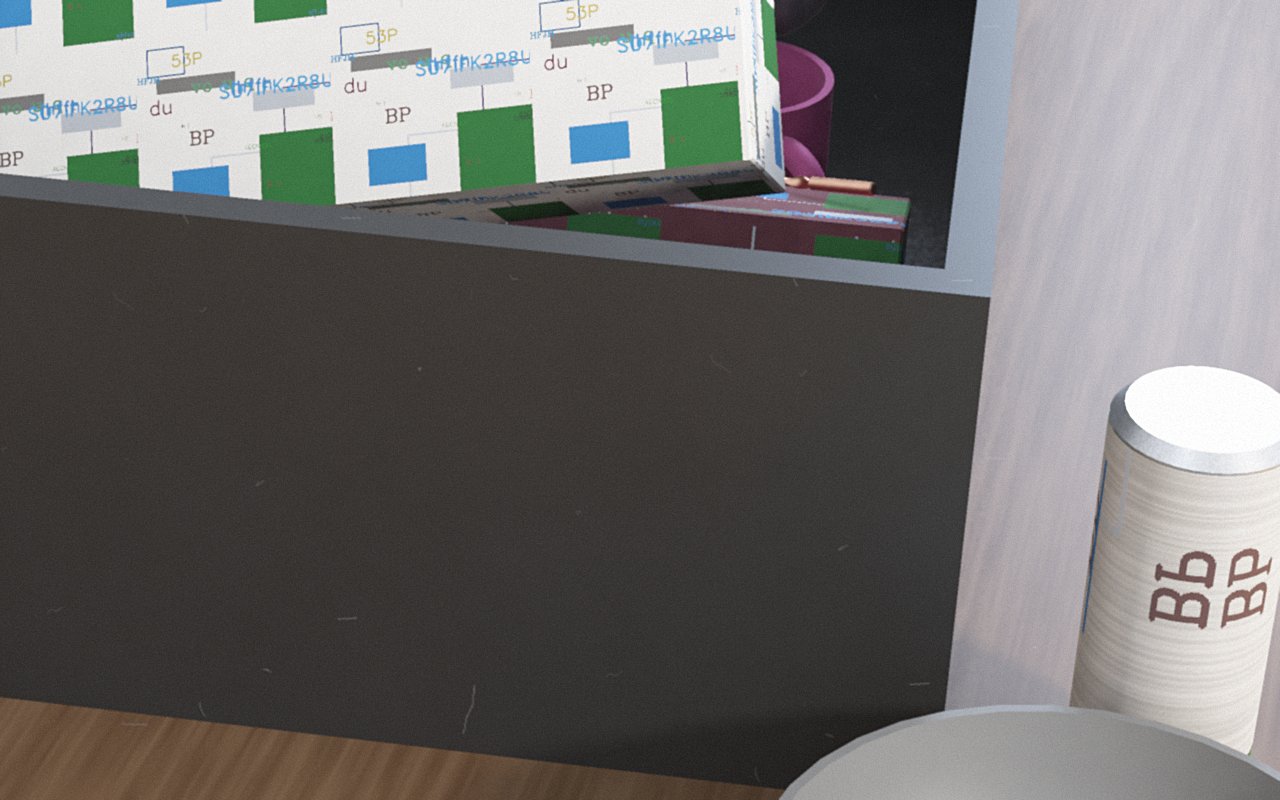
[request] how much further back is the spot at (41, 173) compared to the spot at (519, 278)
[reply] approx. 0.160 m
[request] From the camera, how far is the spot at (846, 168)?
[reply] approx. 1.289 m
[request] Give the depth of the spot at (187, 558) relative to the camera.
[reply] approx. 0.937 m
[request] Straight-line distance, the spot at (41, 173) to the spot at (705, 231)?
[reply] approx. 0.214 m
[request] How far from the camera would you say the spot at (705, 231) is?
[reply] approx. 1.061 m
